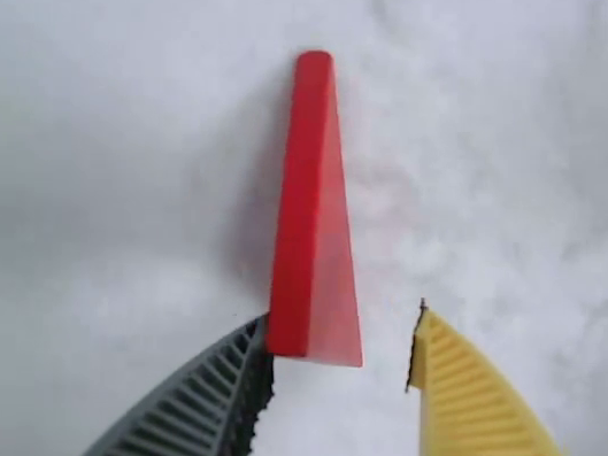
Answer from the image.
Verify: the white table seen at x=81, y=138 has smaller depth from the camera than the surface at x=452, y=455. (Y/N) N
